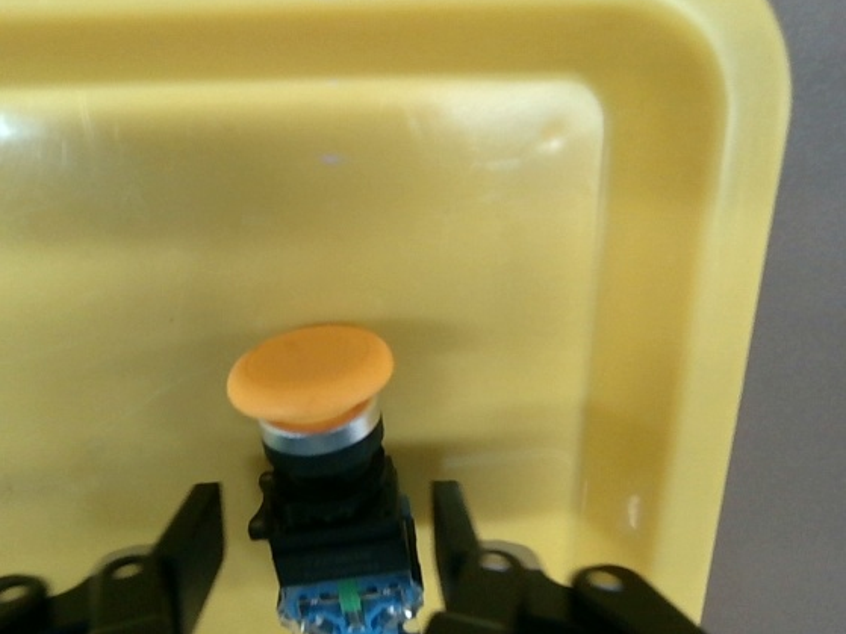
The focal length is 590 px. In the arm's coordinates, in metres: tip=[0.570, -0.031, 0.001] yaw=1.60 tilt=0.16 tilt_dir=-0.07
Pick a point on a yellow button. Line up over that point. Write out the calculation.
Yellow button: pixel (306, 380)
Going straight down, the gripper lands at: (326, 512)
Offset right in the image ≈ -0.002 m
Offset up in the image ≈ 0.047 m
Image right, in the arm's axes = (cos(yaw), sin(yaw)) = (cos(1.60), sin(1.60)) = (-0.029, 1.000)
Image up, in the arm's axes = (-sin(yaw), cos(yaw)) = (-1.000, -0.029)
Move = offset right × image right + offset up × image up = -0.002 × (-0.029, 1.000) + 0.047 × (-1.000, -0.029) = (-0.047, -0.003) m
New position = tip + move = (0.570, -0.031) + (-0.047, -0.003) = (0.523, -0.034) m
Distance to move = √((-0.047)² + (-0.003)²) = 0.047 m
Already lined up (within 0.02 m)? 0.047 ≥ 0.02, so no
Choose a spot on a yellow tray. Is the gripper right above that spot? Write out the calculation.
Yellow tray: pixel (165, 152)
Going straight down, the gripper lands at: (326, 512)
Offset right in the image ≈ -0.035 m
Offset up in the image ≈ 0.098 m
Image right, in the arm's axes = (cos(yaw), sin(yaw)) = (cos(1.60), sin(1.60)) = (-0.029, 1.000)
Image up, in the arm's axes = (-sin(yaw), cos(yaw)) = (-1.000, -0.029)
Move = offset right × image right + offset up × image up = -0.035 × (-0.029, 1.000) + 0.098 × (-1.000, -0.029) = (-0.097, -0.038) m
New position = tip + move = (0.570, -0.031) + (-0.097, -0.038) = (0.473, -0.069) m
Distance to move = √((-0.097)² + (-0.038)²) = 0.104 m
Lined up (within 0.02 m)? 0.104 ≥ 0.02, so no
